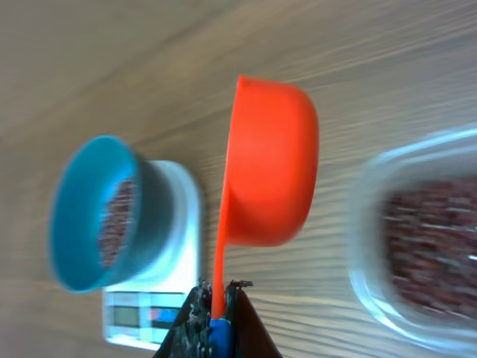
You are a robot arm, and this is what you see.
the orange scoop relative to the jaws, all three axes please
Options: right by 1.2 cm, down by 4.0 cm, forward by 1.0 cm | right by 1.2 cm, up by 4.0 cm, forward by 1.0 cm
right by 1.2 cm, up by 4.0 cm, forward by 1.0 cm
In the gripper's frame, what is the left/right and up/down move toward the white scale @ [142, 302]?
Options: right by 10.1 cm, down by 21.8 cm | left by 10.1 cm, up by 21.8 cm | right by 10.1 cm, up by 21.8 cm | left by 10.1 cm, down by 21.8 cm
left by 10.1 cm, down by 21.8 cm
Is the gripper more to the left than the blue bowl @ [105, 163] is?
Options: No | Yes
No
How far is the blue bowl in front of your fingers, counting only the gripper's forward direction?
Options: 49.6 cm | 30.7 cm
30.7 cm
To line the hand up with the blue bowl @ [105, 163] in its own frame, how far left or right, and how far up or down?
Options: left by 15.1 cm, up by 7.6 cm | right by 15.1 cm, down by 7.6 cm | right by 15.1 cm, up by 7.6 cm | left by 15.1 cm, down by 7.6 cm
left by 15.1 cm, down by 7.6 cm
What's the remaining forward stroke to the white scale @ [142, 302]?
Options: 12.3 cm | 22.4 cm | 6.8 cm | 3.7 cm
22.4 cm
